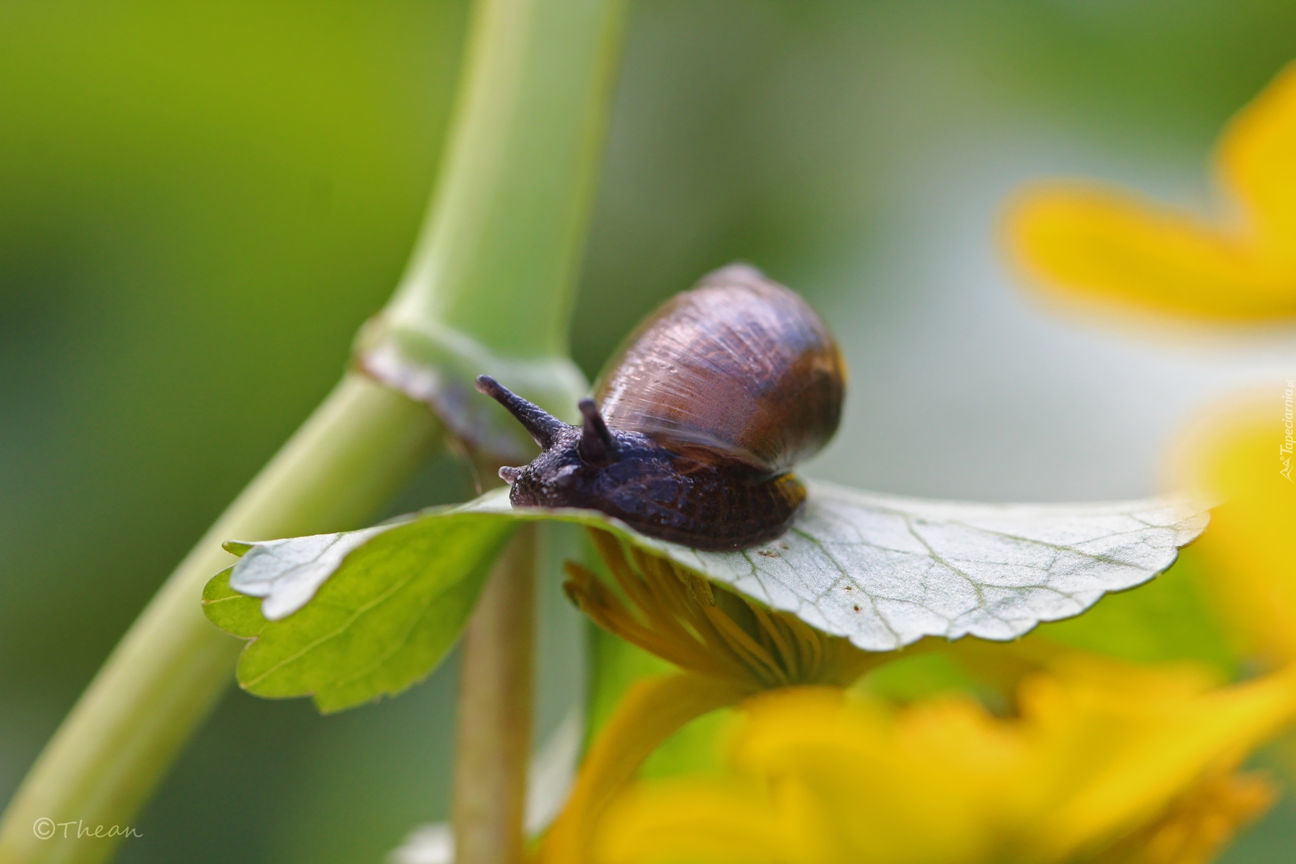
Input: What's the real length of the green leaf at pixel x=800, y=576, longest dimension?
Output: 0.04 m.
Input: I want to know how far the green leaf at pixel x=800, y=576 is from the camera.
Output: 0.07 m.
